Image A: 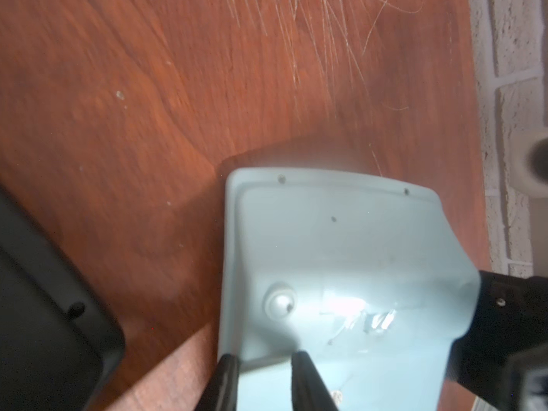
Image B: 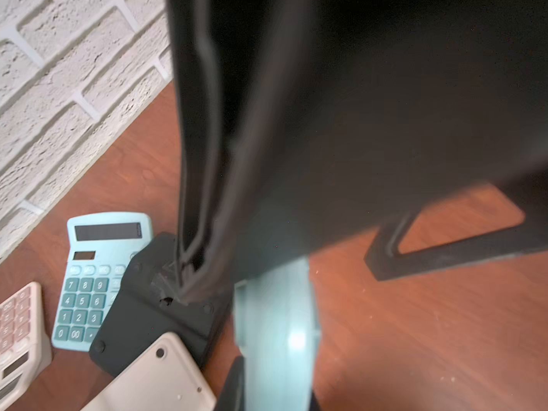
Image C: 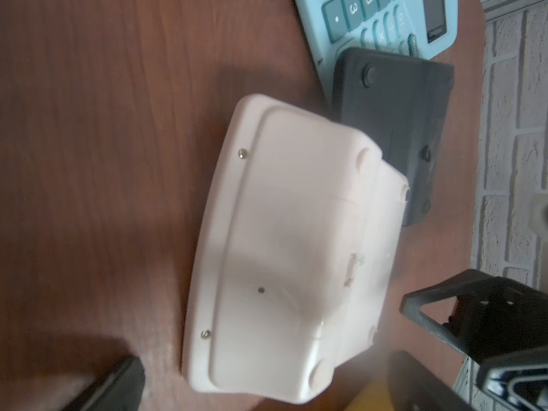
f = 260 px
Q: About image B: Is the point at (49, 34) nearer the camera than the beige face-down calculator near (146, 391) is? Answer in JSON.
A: {"result": false}
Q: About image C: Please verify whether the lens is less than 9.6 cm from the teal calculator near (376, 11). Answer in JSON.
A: {"result": false}
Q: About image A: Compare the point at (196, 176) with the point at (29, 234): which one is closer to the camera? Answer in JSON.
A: {"result": "point at (29, 234)"}
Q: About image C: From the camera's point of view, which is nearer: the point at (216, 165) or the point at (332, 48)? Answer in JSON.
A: {"result": "point at (216, 165)"}
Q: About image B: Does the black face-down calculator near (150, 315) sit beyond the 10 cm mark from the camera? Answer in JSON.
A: {"result": true}
